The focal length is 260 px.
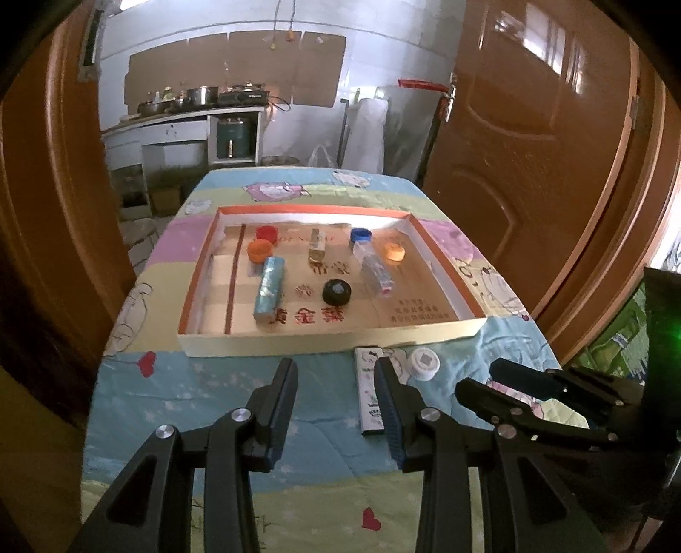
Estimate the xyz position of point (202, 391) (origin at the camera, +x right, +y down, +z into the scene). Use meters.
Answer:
(-0.109, 0.076, 0.181)

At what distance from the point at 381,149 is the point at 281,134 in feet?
2.936

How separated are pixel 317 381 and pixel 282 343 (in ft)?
0.141

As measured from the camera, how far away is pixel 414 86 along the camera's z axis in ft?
3.804

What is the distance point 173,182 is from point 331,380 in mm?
1959

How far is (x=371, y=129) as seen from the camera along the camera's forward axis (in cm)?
122.2

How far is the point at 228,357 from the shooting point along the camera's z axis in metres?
0.208

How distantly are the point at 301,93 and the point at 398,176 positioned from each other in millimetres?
1037

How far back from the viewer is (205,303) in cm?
24.3

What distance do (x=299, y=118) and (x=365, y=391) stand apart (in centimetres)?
209.0

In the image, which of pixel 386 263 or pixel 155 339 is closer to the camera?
pixel 155 339

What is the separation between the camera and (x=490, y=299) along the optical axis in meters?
0.326

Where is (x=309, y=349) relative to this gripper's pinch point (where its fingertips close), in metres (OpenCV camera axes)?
(-0.024, 0.010, 0.089)

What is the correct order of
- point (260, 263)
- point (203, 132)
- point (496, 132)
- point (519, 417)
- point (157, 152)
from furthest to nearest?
point (157, 152) > point (203, 132) > point (496, 132) > point (260, 263) > point (519, 417)

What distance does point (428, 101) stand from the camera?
102.0 cm

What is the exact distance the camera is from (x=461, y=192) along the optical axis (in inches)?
33.34

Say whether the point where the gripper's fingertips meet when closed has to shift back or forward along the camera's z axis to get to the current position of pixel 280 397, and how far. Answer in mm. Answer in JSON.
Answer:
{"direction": "back", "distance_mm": 41}

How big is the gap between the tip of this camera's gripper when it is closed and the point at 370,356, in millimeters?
97

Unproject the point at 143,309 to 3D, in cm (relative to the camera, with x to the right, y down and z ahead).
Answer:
(-20.5, 1.3, 22.1)

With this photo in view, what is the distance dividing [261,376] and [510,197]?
2.557 ft

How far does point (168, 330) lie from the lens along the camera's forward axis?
0.212 meters

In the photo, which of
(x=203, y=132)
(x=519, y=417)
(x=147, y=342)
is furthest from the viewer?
(x=203, y=132)

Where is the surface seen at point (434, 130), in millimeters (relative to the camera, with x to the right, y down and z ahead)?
(461, -795, 1002)

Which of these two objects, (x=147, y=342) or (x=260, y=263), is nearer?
(x=147, y=342)

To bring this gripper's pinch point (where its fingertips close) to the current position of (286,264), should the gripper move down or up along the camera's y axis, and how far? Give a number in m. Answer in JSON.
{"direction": "up", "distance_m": 0.073}

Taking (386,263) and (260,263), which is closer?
(260,263)

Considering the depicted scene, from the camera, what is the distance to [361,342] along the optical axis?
226 millimetres
